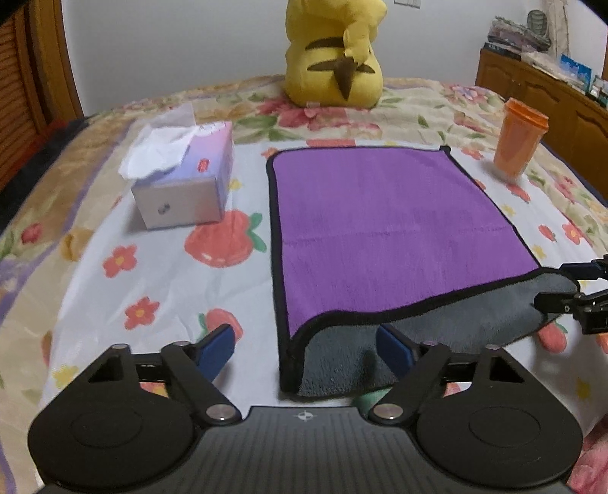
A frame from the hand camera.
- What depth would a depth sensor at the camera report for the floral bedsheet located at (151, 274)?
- Approximately 23.3 cm.
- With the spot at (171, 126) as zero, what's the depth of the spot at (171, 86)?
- Approximately 95.0 cm.
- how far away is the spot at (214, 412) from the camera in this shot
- Approximately 5.9 cm.
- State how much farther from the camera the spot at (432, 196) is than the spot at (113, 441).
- Approximately 27.8 cm.
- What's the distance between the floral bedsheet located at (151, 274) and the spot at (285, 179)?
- Approximately 18.8 cm.
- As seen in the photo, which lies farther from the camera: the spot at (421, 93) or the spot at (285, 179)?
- The spot at (421, 93).
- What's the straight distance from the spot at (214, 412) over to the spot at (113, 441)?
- Approximately 2.7 cm.
